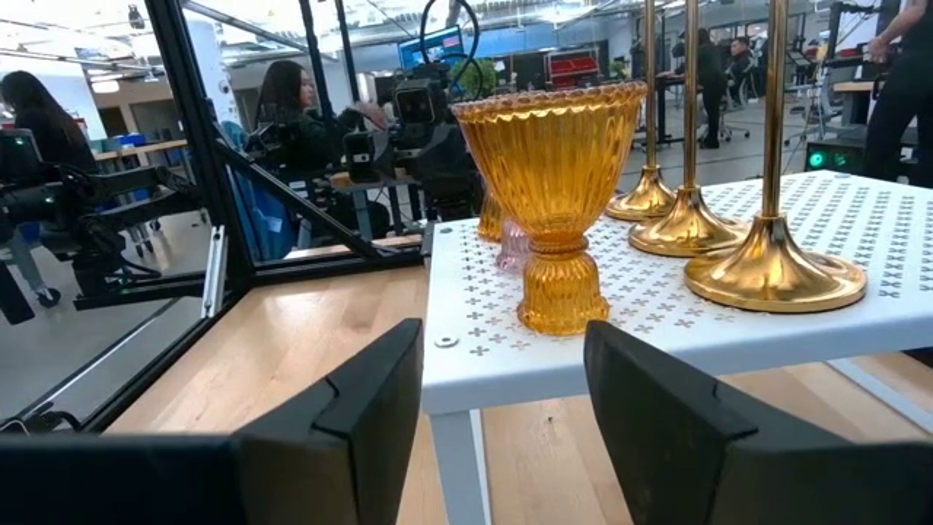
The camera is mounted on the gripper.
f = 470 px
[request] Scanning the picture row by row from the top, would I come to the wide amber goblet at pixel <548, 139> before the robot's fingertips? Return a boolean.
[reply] True.
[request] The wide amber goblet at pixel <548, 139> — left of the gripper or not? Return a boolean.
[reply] false
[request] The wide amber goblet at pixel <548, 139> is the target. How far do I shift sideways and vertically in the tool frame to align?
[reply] You'd move 0.017 metres right and 0.038 metres up.
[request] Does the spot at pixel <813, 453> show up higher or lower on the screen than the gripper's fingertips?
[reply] The spot at pixel <813, 453> is lower in the 2D image.
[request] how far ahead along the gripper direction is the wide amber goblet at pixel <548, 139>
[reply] 0.066 metres or so.
